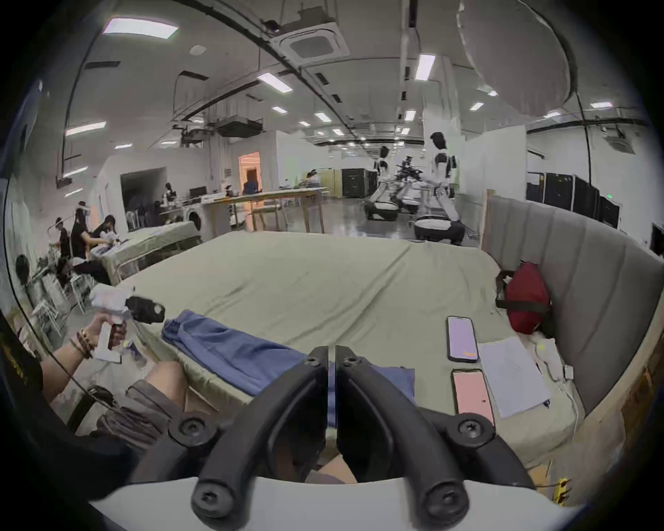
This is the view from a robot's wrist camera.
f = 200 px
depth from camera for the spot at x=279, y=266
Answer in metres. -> Around 0.852 m.
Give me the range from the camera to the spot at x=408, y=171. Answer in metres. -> Around 2.138 m.
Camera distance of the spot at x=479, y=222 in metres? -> Around 2.592 m.
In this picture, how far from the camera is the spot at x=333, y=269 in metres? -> Around 0.809 m.
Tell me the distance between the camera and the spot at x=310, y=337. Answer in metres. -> Around 0.457 m.
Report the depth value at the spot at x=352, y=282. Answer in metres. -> Around 0.699 m.
